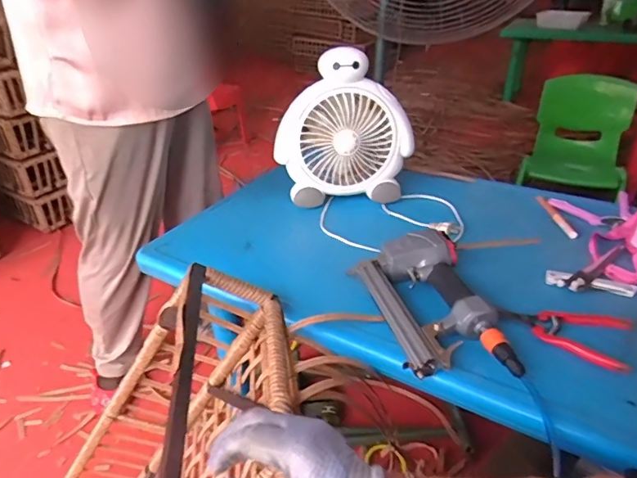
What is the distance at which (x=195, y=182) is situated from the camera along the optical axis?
0.983 metres

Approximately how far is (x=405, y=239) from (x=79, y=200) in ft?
1.889

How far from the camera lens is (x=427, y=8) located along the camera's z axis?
4.248 feet

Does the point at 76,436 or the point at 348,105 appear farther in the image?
the point at 76,436

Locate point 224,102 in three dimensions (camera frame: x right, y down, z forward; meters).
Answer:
(-0.477, -0.690, 2.357)

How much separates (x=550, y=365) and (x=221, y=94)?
211.3 centimetres

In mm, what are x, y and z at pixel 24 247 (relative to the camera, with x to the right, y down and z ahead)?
(-1089, 32, 1708)

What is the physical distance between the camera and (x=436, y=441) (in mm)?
1019

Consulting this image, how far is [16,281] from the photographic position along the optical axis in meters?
1.510

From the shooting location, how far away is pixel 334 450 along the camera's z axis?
1.112 feet

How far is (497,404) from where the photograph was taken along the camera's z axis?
1.769 feet

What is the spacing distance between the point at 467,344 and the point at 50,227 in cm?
168.8

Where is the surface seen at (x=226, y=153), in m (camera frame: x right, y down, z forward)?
(-0.445, -0.412, 2.238)

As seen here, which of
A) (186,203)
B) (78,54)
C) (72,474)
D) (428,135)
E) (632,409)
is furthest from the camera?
(428,135)

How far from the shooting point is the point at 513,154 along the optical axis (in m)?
2.230

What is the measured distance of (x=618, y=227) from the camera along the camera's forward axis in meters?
0.817

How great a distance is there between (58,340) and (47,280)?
0.294m

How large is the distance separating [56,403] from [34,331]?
12.57 inches

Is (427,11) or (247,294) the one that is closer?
(247,294)

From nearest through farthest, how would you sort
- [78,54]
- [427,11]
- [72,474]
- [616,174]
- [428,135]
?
[78,54]
[72,474]
[427,11]
[616,174]
[428,135]

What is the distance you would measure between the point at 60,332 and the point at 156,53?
0.933 metres

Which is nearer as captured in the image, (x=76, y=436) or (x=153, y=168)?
(x=153, y=168)

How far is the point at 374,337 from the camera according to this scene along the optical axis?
0.622m
